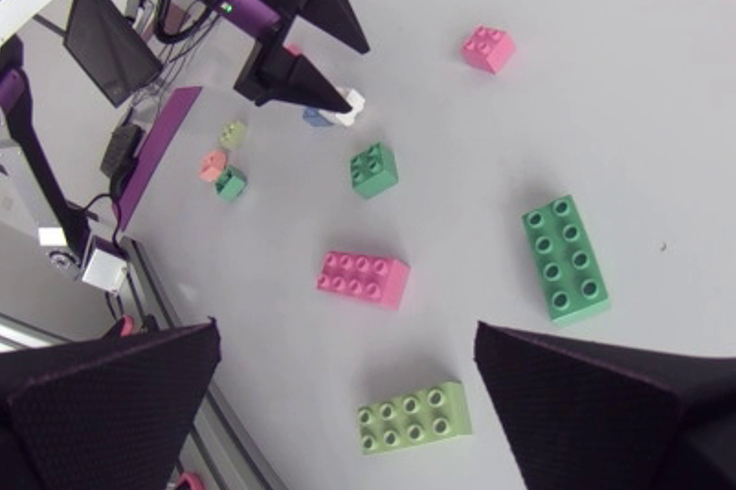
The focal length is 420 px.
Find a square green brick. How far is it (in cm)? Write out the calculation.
Pixel: (375, 166)
Edge pixels: (352, 183), (393, 159)
Size in the image = sqrt((393 - 352)^2 + (183 - 159)^2) = 48 px
Physical size ≈ 3.7 cm
Depth = focal length * physical size / size in the image = 420 * 3.7 / 48 = 32.4 cm
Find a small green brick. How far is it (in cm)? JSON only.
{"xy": [424, 419], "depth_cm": 20.6}
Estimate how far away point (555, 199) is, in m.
0.228
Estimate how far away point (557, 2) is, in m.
0.282
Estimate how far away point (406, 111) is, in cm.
34.7
